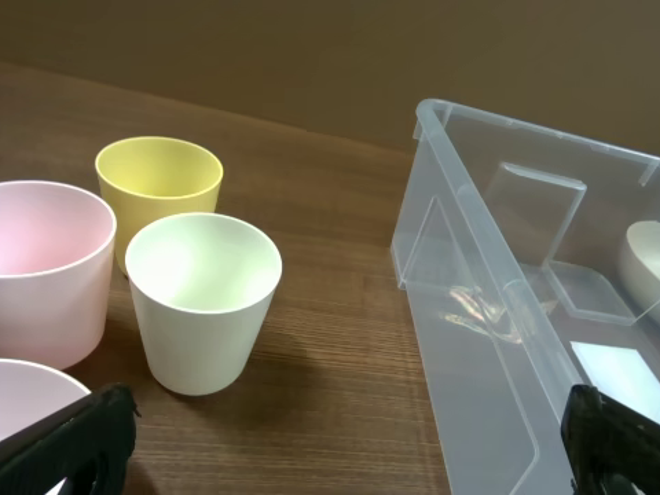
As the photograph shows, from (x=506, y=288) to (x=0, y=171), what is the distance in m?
0.406

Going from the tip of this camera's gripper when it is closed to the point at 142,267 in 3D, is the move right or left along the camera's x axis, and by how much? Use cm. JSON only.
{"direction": "left", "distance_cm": 10.0}

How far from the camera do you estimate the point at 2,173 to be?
37.8 cm

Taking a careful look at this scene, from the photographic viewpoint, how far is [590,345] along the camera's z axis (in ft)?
1.215

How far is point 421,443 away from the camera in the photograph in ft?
0.875

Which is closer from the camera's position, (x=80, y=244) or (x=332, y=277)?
(x=80, y=244)

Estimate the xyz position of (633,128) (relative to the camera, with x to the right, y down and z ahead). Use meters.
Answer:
(0.423, -0.166, 0.596)

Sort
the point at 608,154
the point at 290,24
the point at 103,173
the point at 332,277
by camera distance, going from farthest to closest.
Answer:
1. the point at 290,24
2. the point at 608,154
3. the point at 332,277
4. the point at 103,173

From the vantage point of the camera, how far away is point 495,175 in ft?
1.307

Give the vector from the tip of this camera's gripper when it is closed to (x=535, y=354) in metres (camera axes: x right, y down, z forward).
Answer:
(0.072, 0.005, 0.065)

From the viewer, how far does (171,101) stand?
567 mm

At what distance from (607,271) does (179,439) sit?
1.451ft

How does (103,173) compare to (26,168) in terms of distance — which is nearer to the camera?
(103,173)

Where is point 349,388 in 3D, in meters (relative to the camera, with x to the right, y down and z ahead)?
(0.013, 0.091, 0.287)

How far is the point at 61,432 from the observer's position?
0.245 ft

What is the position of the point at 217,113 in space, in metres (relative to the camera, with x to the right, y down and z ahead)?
(-0.141, -0.169, 0.571)

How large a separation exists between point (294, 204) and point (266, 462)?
25.9cm

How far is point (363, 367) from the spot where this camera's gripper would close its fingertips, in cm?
21.4

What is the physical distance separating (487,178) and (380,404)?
230 millimetres

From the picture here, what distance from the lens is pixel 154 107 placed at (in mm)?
539

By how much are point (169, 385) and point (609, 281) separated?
443 millimetres

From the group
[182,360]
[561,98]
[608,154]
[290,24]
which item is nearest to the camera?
[182,360]

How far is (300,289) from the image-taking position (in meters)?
0.350

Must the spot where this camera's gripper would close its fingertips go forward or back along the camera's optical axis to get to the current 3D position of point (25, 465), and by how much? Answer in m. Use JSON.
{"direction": "back", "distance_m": 0.028}

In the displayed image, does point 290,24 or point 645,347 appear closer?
point 645,347

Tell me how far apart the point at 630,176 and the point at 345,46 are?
1.125ft

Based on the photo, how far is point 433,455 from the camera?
262 millimetres
